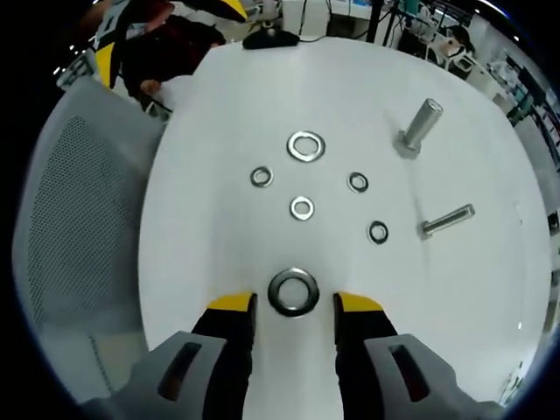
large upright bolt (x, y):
(419,127)
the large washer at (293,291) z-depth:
12.2 centimeters
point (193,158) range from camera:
16.1 centimeters
